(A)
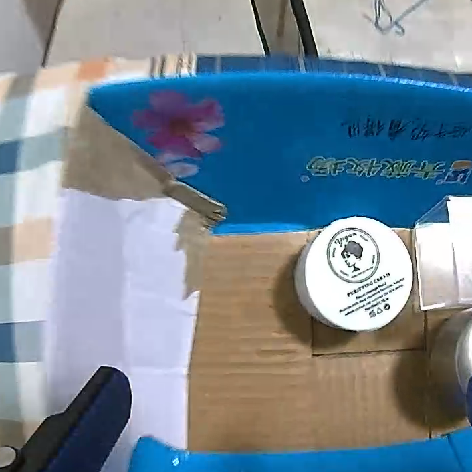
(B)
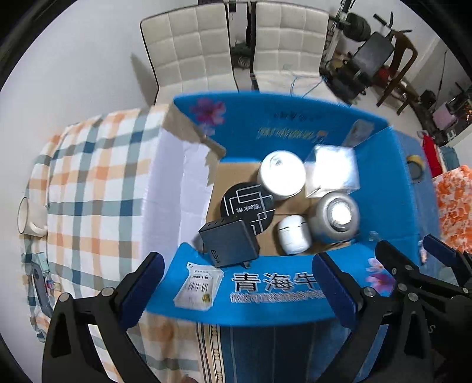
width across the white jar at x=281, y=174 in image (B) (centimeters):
7.0
